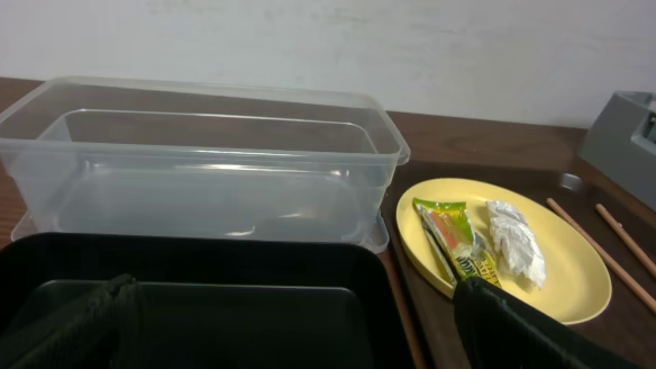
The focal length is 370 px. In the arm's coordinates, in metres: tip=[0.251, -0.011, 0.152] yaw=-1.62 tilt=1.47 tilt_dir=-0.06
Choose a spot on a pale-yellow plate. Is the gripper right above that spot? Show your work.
Pale-yellow plate: at (572, 299)
Spot straight below the gripper: below the image
Gap right in the image ≈ 0.250 m
Gap up in the image ≈ 0.136 m
Image right, in the arm's axes = (cos(yaw), sin(yaw)) = (cos(-1.62), sin(-1.62)) = (-0.049, -0.999)
Image up, in the arm's axes = (-sin(yaw), cos(yaw)) = (0.999, -0.049)
Move = gap right · image right + gap up · image up = 0.250 · (-0.049, -0.999) + 0.136 · (0.999, -0.049) = (0.124, -0.256) m
Target = tip + move = (0.251, -0.011) + (0.124, -0.256) = (0.375, -0.267) m
Length of the move = √(0.124² + (-0.256)²) = 0.284 m
Lined up (within 0.02 m)? 0.284 ≥ 0.02, so no
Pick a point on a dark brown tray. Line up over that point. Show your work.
Dark brown tray: at (622, 330)
Spot straight below the gripper: below the image
Gap right in the image ≈ 0.278 m
Gap up in the image ≈ 0.114 m
Image right, in the arm's axes = (cos(yaw), sin(yaw)) = (cos(-1.62), sin(-1.62)) = (-0.049, -0.999)
Image up, in the arm's axes = (-sin(yaw), cos(yaw)) = (0.999, -0.049)
Move = gap right · image right + gap up · image up = 0.278 · (-0.049, -0.999) + 0.114 · (0.999, -0.049) = (0.100, -0.283) m
Target = tip + move = (0.251, -0.011) + (0.100, -0.283) = (0.351, -0.294) m
Length of the move = √(0.100² + (-0.283)²) = 0.300 m
Lined up before moving (within 0.02 m)? 0.300 ≥ 0.02, so no
